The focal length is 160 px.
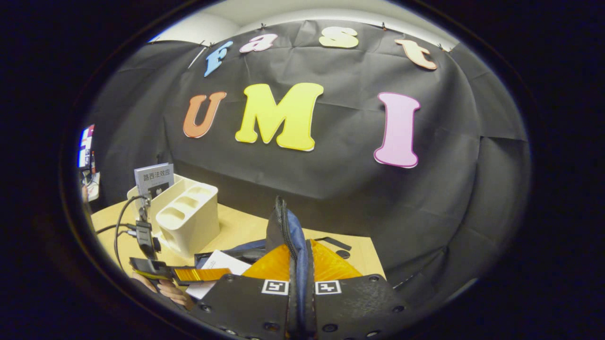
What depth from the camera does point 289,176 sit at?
0.575 metres

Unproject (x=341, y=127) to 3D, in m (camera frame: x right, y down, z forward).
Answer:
(0.141, -0.219, 0.485)

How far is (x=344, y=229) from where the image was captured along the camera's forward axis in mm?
596

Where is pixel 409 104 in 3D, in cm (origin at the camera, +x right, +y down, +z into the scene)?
(37.5, -31.0, 36.4)

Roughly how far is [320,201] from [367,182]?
187 millimetres

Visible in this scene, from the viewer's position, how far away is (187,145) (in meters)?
0.683

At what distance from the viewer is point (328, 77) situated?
460 millimetres

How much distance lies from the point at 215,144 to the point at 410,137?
80.9 centimetres

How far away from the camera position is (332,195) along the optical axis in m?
0.542

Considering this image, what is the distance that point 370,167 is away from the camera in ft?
1.562

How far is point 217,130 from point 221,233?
0.529 meters

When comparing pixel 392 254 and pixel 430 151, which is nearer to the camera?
pixel 430 151

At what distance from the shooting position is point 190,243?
306 mm

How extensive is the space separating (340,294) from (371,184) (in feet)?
1.634

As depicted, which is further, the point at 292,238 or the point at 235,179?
the point at 235,179

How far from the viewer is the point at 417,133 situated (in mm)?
382
